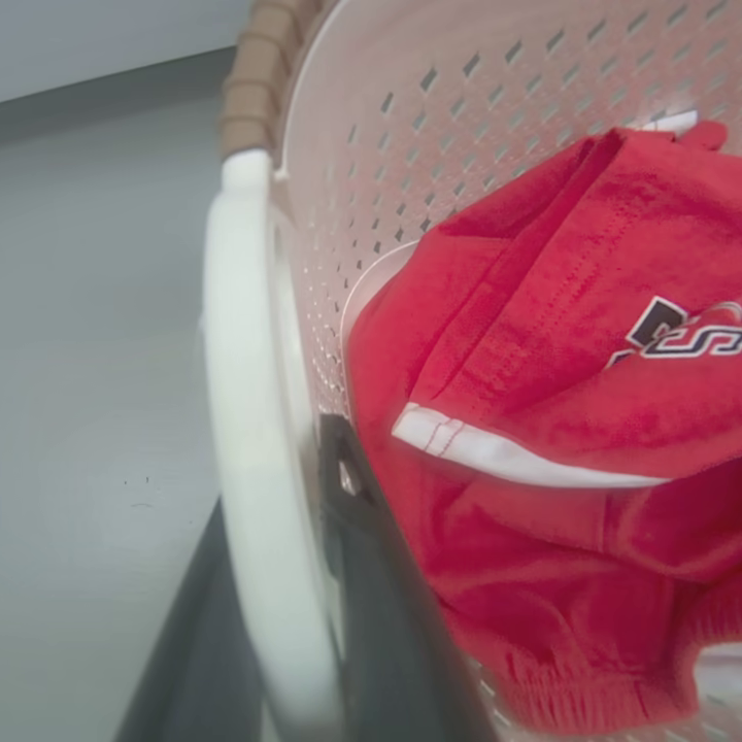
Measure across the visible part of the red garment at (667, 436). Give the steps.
True size ≈ 18.2 cm
Opposite edges: (634, 131), (696, 702)
Size in the image = √((696 - 634)² + (702 - 131)²) = 574 px
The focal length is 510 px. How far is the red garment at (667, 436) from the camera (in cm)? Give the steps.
Depth = focal length × true size / size in the image = 510 × 18.2 / 574 = 16.2 cm
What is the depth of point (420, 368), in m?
0.19
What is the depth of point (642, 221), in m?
0.16
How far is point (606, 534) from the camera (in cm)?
16.1
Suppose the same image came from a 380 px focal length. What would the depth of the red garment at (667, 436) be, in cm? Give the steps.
Depth = focal length × true size / size in the image = 380 × 18.2 / 574 = 12.0 cm
